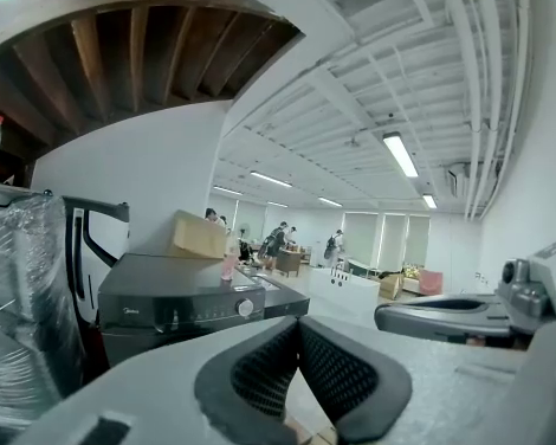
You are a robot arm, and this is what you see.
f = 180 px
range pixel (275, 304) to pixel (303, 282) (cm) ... 366.3
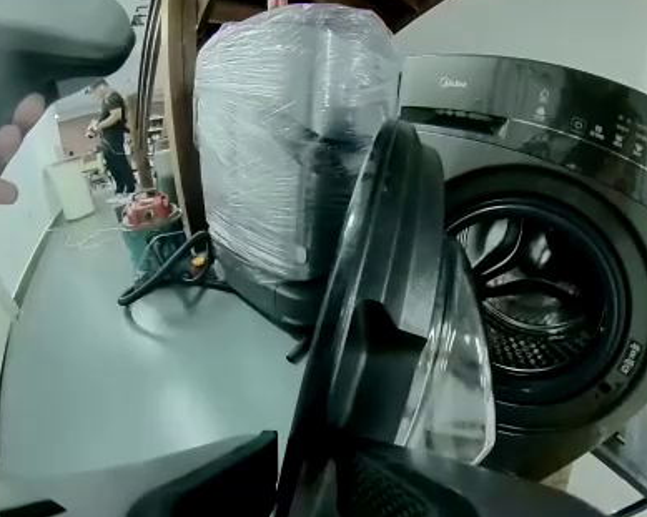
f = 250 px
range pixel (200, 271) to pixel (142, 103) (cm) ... 213.5
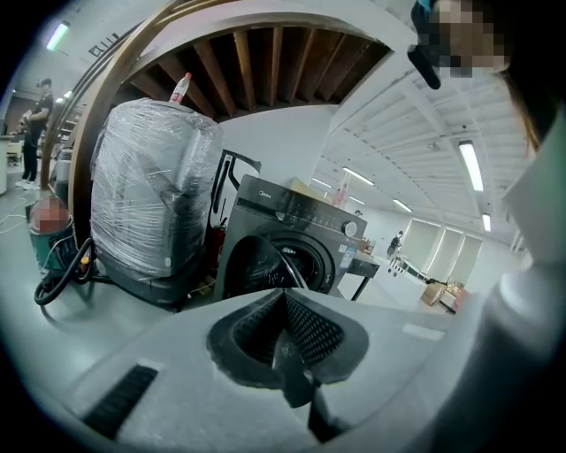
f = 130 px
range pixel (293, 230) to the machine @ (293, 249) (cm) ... 9.1
